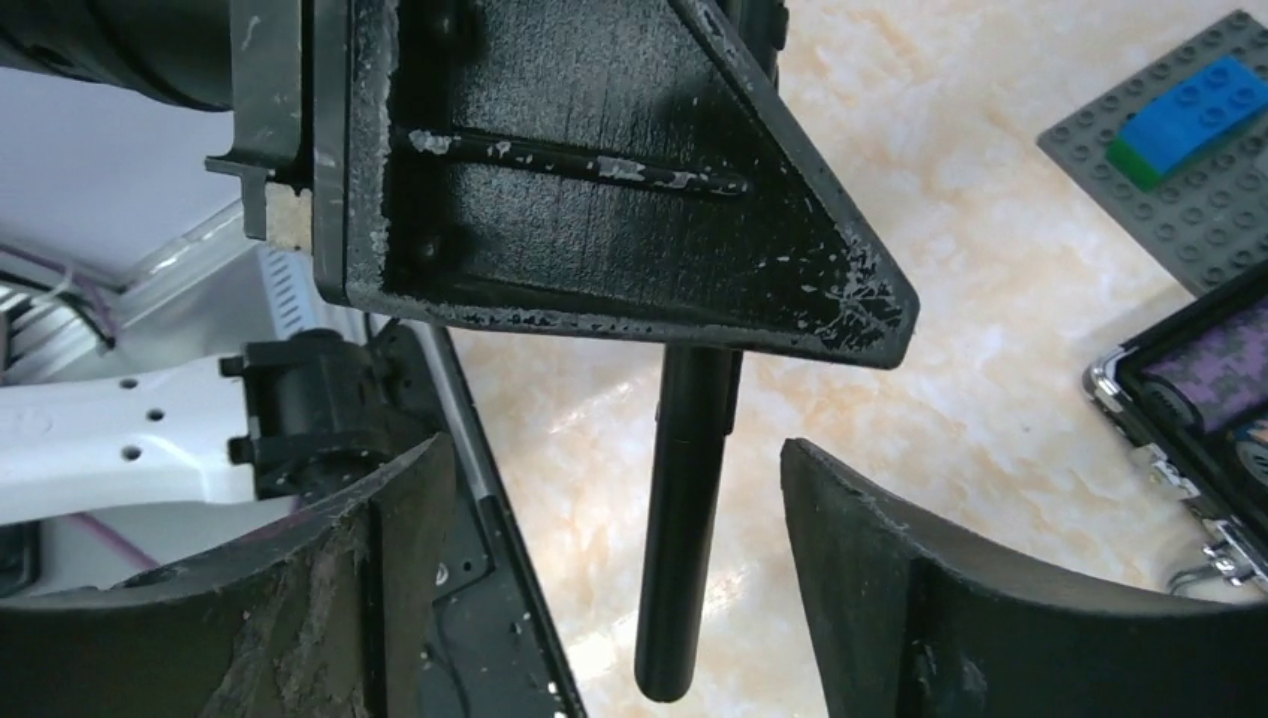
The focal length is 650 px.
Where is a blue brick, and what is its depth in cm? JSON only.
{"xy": [1182, 123], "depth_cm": 32.8}
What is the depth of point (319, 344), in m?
0.35
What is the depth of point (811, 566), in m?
0.13
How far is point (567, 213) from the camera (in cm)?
8.9
